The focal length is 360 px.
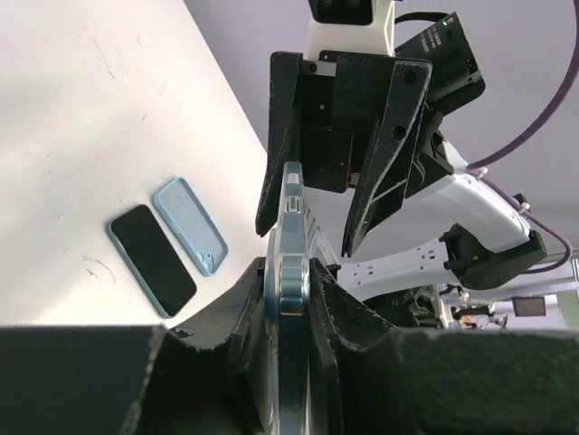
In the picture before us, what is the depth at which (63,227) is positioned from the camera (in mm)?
387

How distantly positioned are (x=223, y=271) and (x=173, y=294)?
12.9 cm

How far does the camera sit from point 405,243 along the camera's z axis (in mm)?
934

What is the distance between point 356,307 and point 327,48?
21.4 centimetres

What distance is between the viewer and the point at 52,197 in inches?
15.16

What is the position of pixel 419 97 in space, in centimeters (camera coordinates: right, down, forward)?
(7.8, -7.4, 21.2)

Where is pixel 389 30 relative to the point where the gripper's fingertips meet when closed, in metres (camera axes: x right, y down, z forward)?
(0.067, -0.146, 0.088)

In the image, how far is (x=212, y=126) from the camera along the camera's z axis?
70.0 centimetres

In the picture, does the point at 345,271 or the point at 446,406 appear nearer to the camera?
the point at 446,406

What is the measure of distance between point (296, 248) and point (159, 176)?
47.0 cm

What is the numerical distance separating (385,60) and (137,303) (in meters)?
0.39

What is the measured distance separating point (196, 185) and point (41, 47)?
27.3 centimetres

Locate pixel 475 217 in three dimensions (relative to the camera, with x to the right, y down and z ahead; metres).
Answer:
(0.234, -0.004, 0.445)

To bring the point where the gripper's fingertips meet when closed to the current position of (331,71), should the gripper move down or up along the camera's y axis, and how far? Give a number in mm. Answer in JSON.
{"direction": "up", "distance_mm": 119}

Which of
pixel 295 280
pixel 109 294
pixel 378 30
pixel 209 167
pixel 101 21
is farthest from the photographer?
pixel 209 167

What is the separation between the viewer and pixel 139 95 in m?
0.55

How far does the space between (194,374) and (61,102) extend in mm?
491

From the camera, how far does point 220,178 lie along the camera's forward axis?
2.206ft

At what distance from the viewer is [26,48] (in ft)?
1.33

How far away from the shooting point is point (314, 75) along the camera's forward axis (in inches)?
9.60

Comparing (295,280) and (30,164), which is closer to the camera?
(295,280)

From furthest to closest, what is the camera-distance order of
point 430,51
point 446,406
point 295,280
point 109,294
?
point 109,294, point 430,51, point 295,280, point 446,406

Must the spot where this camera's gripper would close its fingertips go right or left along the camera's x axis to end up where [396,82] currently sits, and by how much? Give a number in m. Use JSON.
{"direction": "right", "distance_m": 0.065}

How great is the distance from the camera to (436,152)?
0.37m

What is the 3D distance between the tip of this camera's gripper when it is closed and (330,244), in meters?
0.86

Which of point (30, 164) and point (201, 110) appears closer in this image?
point (30, 164)

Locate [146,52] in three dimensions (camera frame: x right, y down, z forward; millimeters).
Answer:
(-240, -281, 586)
